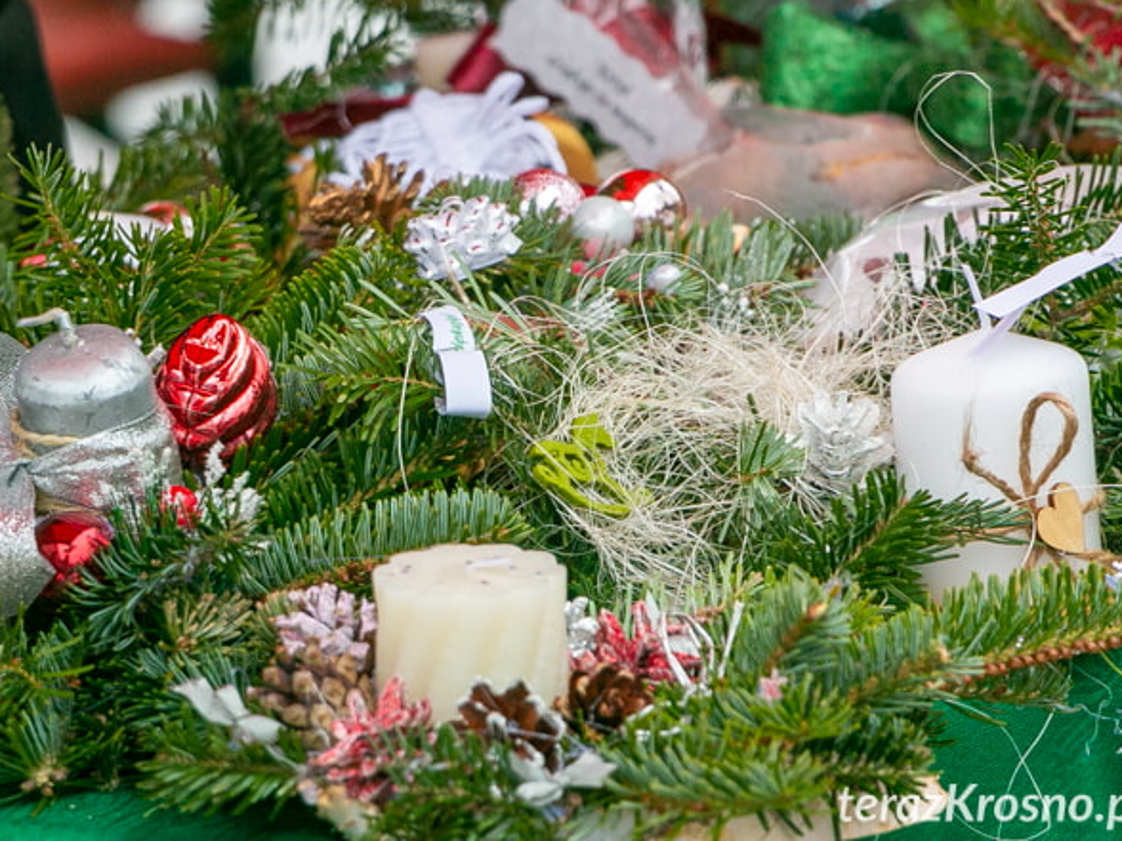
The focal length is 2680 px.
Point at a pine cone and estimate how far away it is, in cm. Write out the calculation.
Pixel: (359, 203)
Edges: (300, 231), (422, 174)
Size in pixels = √((422 - 300)² + (231 - 174)²) = 135 px
Actual size ≈ 5.2 cm
Distance = focal length · actual size / size in pixels = 2680 · 5.2 / 135 = 103.2 cm
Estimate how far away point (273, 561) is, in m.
0.855
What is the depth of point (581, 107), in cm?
122.1
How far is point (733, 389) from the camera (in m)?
0.934
